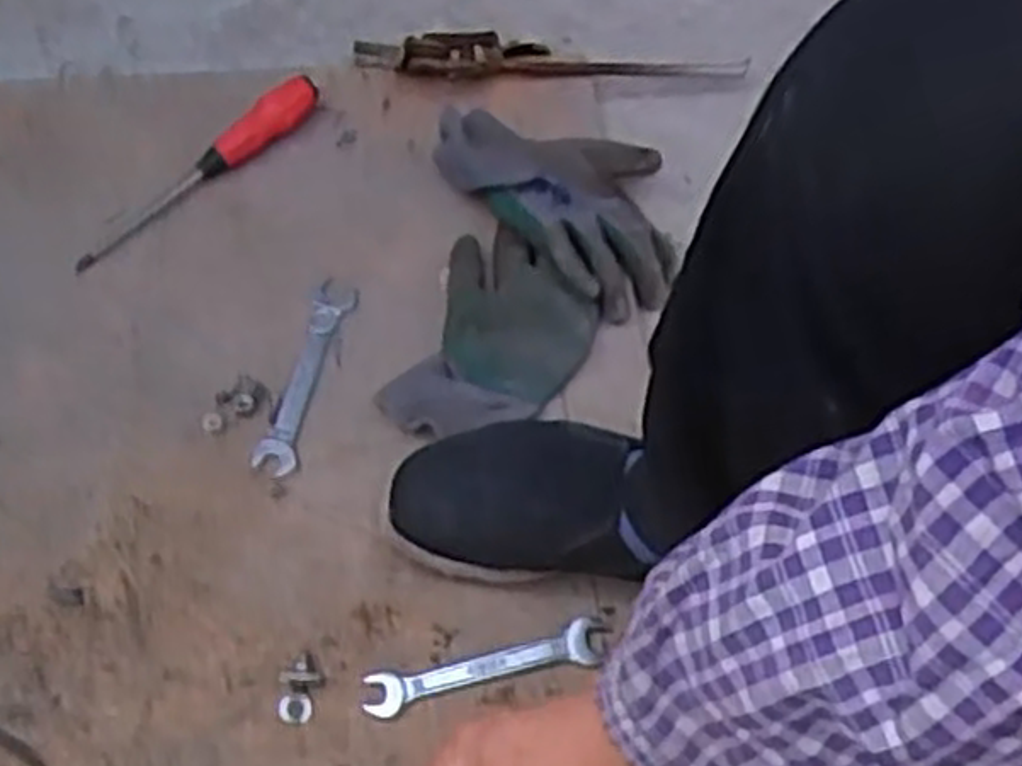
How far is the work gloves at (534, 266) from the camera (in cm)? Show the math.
Opposite edges: (487, 110), (410, 434)
Physical size parallel to the image plane ≈ 23.6 cm
Size in pixels = √((487 - 410)² + (434 - 110)²) = 333 px
Focal length ≈ 1200 px
Depth = focal length × physical size / size in pixels = 1200 × 23.6 / 333 = 85.0 cm
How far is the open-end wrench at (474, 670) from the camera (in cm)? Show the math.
Opposite edges: (361, 701), (603, 637)
Physical size parallel to the image plane ≈ 14.9 cm
Size in pixels = √((603 - 361)² + (701 - 637)²) = 250 px
Depth = focal length × physical size / size in pixels = 1200 × 14.9 / 250 = 71.5 cm
